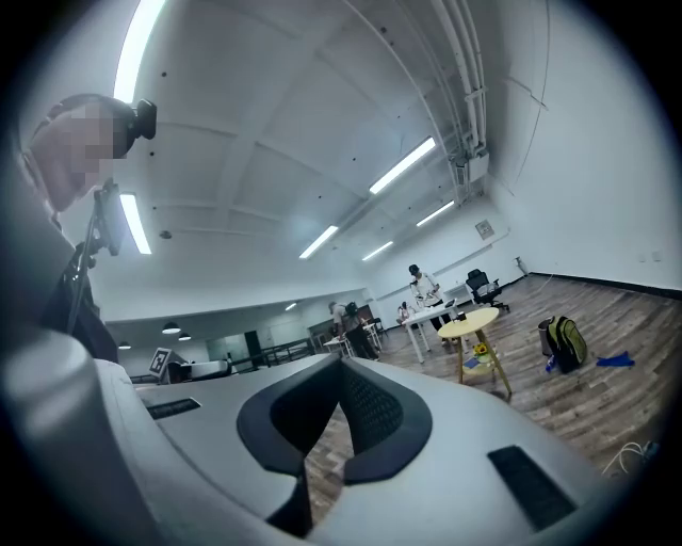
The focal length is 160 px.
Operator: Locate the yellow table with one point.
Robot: 469,321
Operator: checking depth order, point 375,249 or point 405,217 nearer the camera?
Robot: In the comparison between point 375,249 and point 405,217, the closer to the camera is point 405,217.
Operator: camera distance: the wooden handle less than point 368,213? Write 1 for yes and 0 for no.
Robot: I can't spot any wooden handle.
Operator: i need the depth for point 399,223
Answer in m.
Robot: Seen from the camera, point 399,223 lies at a depth of 5.54 m.
